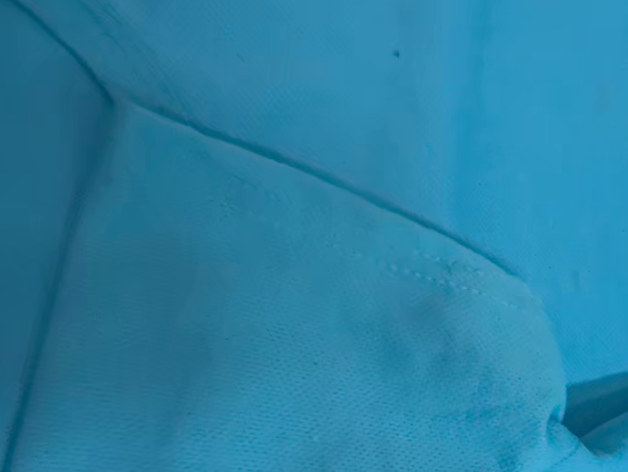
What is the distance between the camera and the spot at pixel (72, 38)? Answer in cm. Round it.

The depth is 16 centimetres.

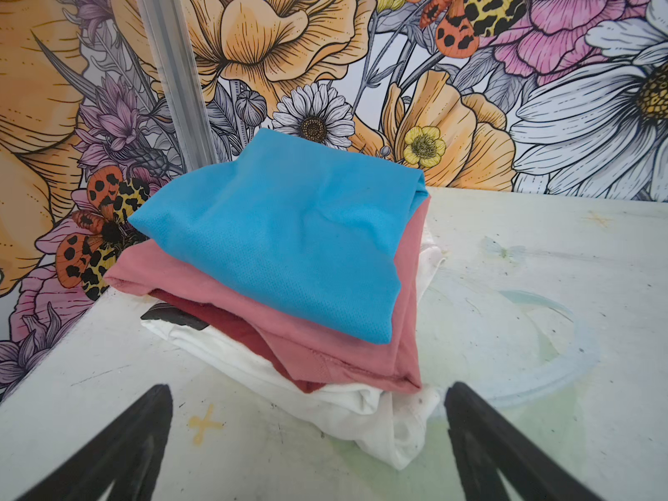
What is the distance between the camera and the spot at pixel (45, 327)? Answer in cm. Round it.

The depth is 26 centimetres.

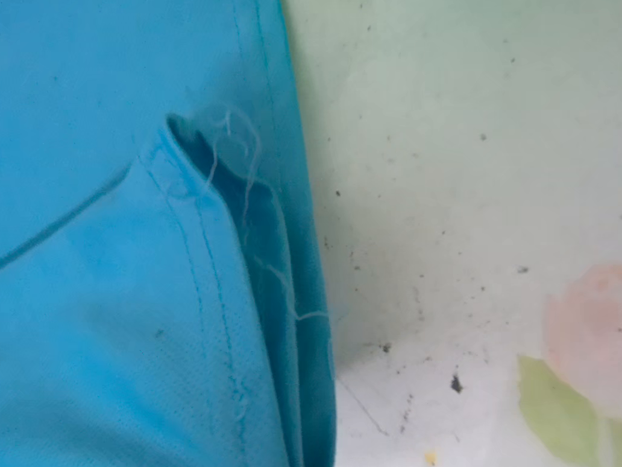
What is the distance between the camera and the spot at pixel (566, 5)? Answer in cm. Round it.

The depth is 14 centimetres.

